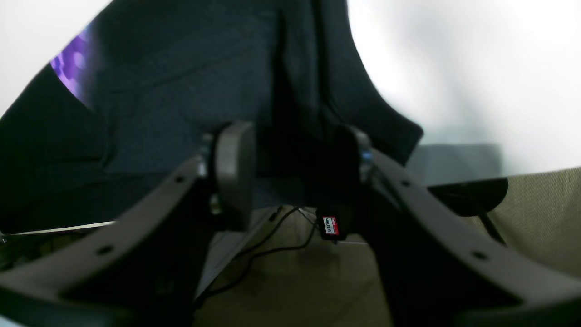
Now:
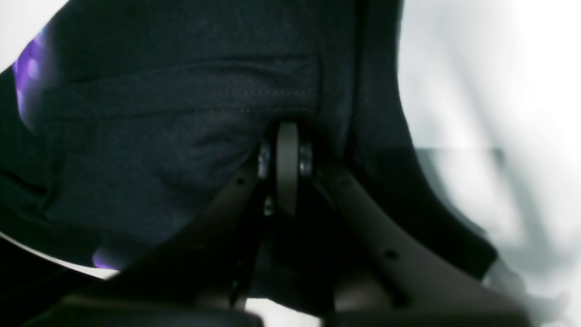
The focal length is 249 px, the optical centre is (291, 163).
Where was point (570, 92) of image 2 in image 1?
out of view
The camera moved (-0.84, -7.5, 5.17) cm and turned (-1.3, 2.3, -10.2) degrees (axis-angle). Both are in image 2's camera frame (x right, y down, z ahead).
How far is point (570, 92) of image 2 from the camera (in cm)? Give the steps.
In image 1: out of view, so can't triangulate
Depth: about 8.2 cm
